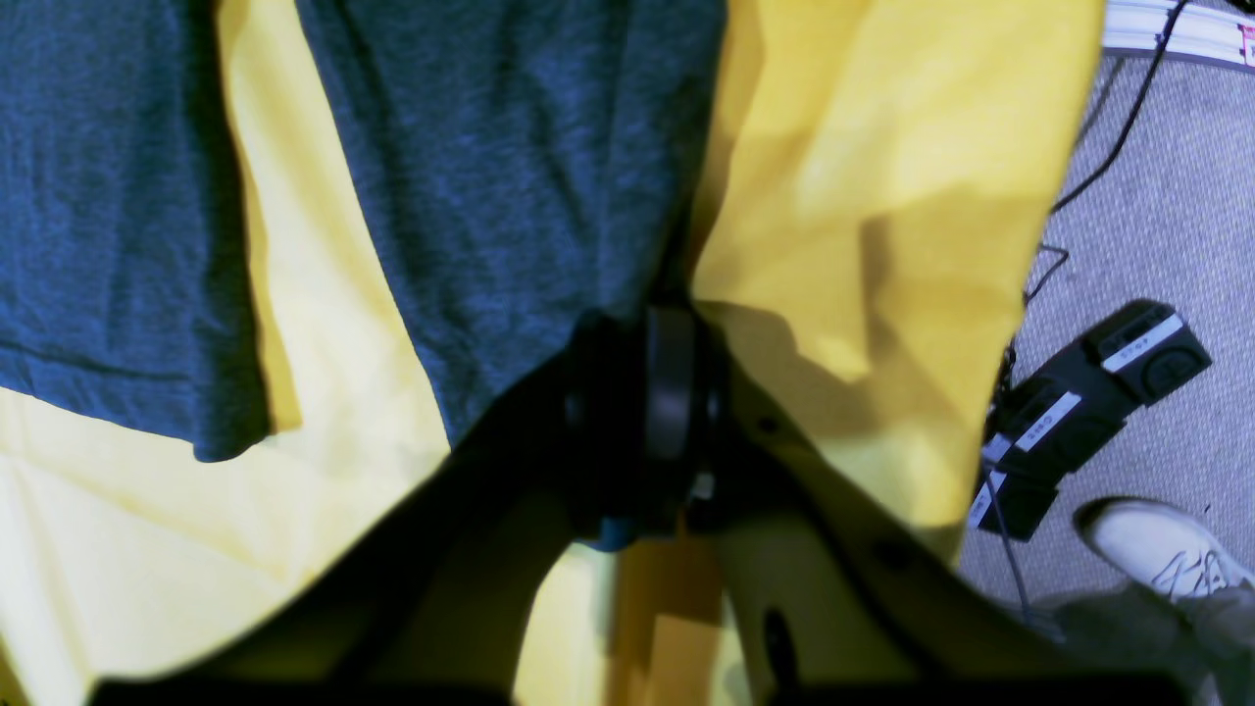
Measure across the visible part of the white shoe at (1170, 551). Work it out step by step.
True size ≈ 11.2 cm
Endpoints: (1151, 588), (1190, 514)
Size in pixels = √((1190 − 1151)² + (588 − 514)²) = 84 px
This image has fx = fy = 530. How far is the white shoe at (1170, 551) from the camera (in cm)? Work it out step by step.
Distance = focal length × true size ÷ size in pixels = 530 × 11.2 ÷ 84 = 70.7 cm
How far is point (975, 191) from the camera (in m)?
0.090
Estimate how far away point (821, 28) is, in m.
0.091
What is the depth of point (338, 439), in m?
0.159
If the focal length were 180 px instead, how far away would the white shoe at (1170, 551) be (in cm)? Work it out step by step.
Distance = focal length × true size ÷ size in pixels = 180 × 11.2 ÷ 84 = 24.0 cm
